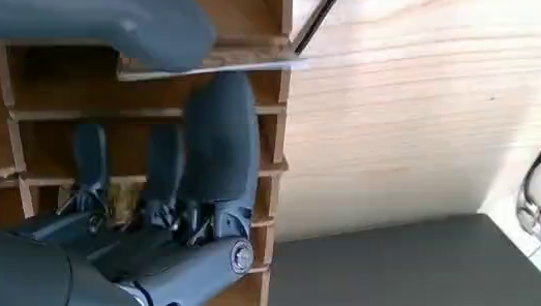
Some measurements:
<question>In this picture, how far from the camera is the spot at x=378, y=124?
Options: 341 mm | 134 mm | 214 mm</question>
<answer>341 mm</answer>
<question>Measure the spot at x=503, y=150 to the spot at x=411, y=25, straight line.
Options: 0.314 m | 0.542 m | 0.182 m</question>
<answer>0.182 m</answer>
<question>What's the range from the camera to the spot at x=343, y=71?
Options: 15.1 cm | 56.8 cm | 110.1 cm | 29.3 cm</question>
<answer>29.3 cm</answer>
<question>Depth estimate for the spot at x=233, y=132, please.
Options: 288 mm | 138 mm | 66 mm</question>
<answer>138 mm</answer>
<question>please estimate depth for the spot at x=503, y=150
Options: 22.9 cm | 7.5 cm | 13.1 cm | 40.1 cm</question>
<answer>40.1 cm</answer>
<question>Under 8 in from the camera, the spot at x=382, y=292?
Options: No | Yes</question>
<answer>No</answer>
